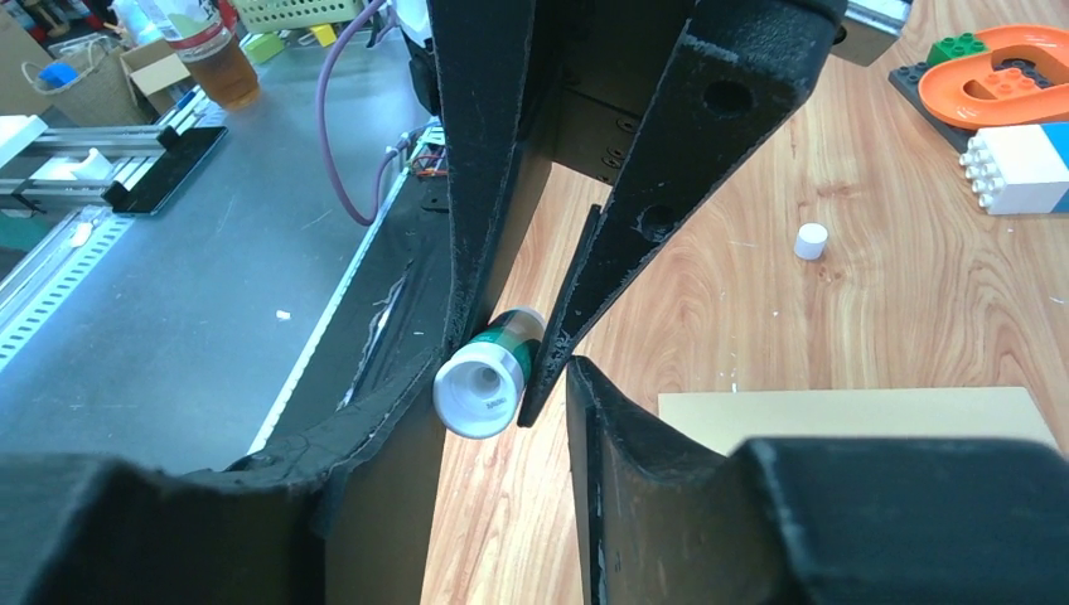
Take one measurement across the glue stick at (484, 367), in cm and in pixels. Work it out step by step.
Physical size ≈ 1.8 cm
Endpoints: (453, 355), (525, 383)
Apparent size = sqrt((525 - 453)^2 + (383 - 355)^2) = 77 px
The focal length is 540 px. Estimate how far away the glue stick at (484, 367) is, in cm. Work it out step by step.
Depth = focal length * physical size / apparent size = 540 * 1.8 / 77 = 12.6 cm
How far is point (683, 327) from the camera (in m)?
0.404
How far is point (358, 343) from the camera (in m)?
0.458
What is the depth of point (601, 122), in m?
0.136
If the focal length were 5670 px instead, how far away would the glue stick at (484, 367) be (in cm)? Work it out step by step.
Depth = focal length * physical size / apparent size = 5670 * 1.8 / 77 = 132.5 cm
